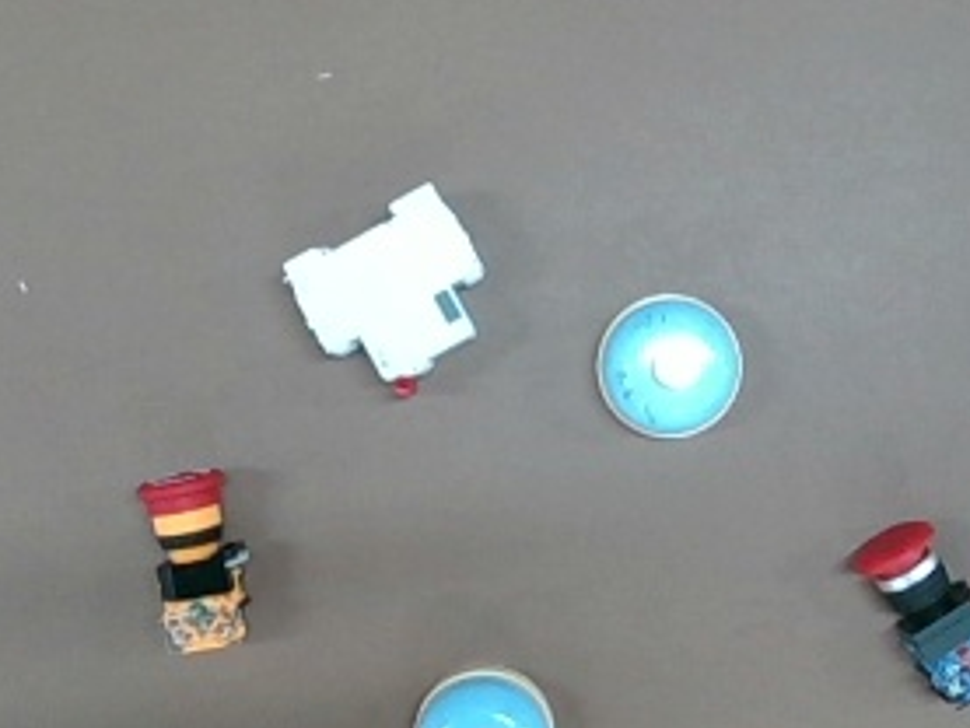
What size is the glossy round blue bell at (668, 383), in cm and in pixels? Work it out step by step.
Actual size ≈ 6.2 cm
Opposite edges: (668, 295), (668, 439)
Size in pixels = 439 - 295 = 144 px
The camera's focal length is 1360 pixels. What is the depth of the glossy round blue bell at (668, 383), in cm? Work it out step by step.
Distance = focal length · actual size / size in pixels = 1360 · 6.2 / 144 = 58.6 cm
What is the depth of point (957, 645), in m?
0.589
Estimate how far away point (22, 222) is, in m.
0.613
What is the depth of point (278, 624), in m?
0.619
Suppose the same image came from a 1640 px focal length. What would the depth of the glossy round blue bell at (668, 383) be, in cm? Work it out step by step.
Distance = focal length · actual size / size in pixels = 1640 · 6.2 / 144 = 70.6 cm
